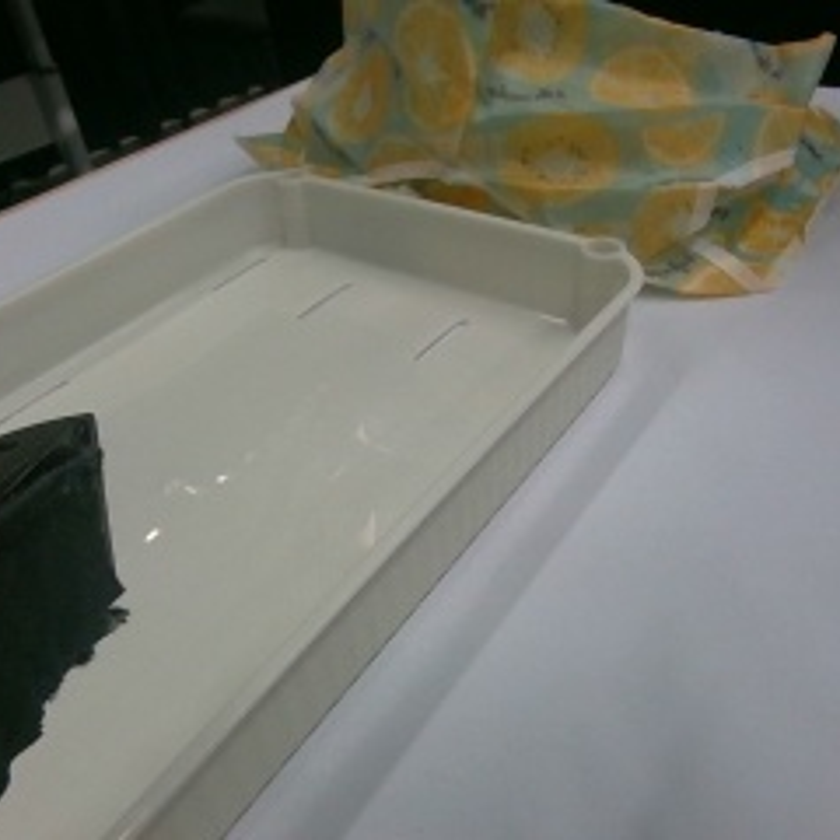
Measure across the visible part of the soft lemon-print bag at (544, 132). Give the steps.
True size ≈ 27.0 cm
Edge pixels: (299, 96), (835, 176)
Size in pixels = √((835 - 299)² + (176 - 96)²) = 542 px
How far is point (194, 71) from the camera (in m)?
1.901
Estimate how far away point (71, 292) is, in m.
0.311
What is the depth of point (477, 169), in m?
0.325
